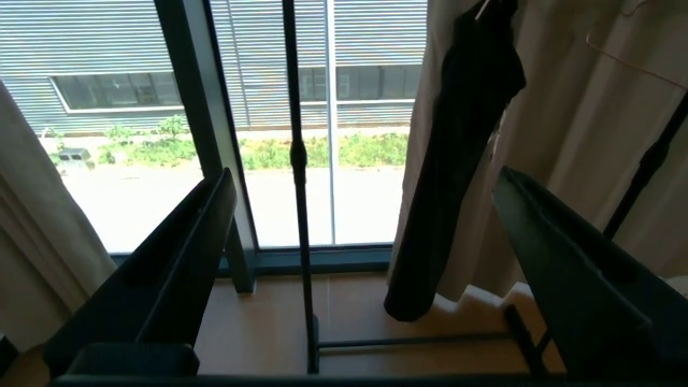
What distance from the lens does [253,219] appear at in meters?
1.424

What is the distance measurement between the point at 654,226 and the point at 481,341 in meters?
0.675

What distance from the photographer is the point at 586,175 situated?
1054 mm

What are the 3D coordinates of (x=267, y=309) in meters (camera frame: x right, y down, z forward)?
(-0.280, 0.440, 1.336)

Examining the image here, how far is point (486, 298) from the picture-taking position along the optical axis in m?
1.376

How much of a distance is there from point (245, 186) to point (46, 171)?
1.914 feet

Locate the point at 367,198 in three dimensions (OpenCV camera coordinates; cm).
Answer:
(10.9, 1.9, 145.7)

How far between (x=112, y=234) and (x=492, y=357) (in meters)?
1.653

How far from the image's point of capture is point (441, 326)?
1.278 metres

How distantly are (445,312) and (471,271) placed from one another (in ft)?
0.615

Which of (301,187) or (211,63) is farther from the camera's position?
(211,63)

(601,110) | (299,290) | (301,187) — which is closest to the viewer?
(301,187)

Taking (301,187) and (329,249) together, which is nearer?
(301,187)

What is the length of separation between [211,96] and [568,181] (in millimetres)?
1090

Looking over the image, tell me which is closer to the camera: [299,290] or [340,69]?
[340,69]

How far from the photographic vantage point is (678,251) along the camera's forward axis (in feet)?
4.116

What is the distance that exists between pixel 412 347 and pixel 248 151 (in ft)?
2.927

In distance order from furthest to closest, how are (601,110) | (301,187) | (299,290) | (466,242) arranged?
(299,290) > (466,242) > (601,110) > (301,187)

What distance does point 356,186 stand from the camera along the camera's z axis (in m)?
1.423

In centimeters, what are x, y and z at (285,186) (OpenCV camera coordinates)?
(-21.1, -2.8, 134.5)

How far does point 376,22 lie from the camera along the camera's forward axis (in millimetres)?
1065

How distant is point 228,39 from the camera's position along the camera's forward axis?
101.1 cm

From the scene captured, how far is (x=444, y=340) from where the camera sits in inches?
48.01
